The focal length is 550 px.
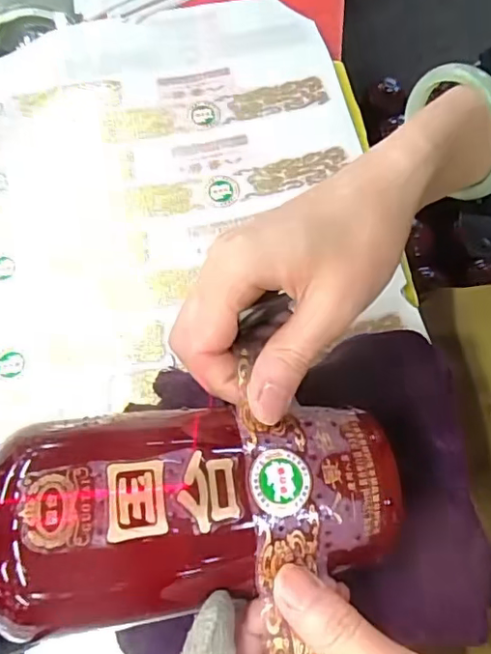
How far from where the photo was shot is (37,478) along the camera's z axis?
20.3 centimetres

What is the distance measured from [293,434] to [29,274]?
23.1 centimetres

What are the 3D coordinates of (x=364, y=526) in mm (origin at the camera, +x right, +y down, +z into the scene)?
(51, 83, 226)

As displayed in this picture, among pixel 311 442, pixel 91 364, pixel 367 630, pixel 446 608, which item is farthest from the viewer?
pixel 91 364

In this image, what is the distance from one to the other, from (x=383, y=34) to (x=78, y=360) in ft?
4.588

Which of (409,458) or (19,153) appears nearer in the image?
(409,458)

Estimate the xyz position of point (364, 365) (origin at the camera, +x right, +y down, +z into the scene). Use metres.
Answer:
(0.068, 0.021, 0.303)

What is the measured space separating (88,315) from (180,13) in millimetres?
266

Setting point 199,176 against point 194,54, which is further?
point 194,54

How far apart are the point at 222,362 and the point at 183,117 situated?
0.239 meters

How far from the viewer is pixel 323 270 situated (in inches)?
8.96

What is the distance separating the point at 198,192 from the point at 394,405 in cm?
20.0

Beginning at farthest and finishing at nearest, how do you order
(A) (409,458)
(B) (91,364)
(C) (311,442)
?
(B) (91,364)
(A) (409,458)
(C) (311,442)

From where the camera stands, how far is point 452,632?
26.1cm

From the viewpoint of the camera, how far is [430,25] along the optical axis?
4.809 feet

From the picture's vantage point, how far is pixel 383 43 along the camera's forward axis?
143.0cm

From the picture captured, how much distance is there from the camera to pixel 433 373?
303mm

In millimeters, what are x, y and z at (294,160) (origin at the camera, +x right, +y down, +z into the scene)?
(37, -120, 391)

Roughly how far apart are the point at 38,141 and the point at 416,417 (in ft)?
1.061

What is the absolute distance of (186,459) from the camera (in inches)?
8.47

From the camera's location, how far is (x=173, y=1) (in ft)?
1.509

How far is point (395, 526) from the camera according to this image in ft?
0.811

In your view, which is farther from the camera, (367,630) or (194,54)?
(194,54)
